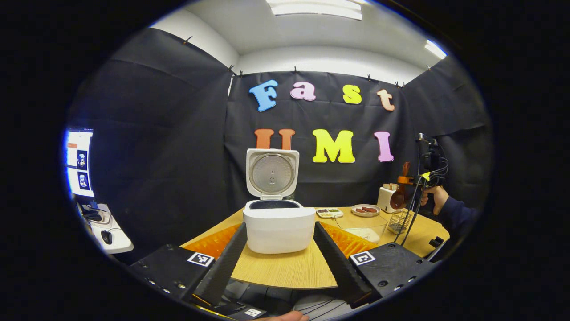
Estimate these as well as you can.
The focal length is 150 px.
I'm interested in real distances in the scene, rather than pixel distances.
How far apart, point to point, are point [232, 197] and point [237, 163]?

33.3 cm

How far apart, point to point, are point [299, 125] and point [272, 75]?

67.4 cm

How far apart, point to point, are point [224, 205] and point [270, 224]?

88.7 cm

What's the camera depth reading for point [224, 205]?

107.5 cm

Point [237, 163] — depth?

110.5 cm

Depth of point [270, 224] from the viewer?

35.2 cm

